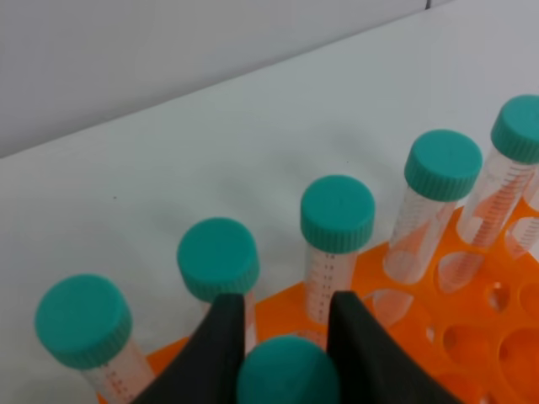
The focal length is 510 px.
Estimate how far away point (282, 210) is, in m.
0.307
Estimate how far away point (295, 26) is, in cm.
39.3
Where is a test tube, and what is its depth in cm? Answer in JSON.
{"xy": [287, 375], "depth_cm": 10.1}
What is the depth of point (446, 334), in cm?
19.9
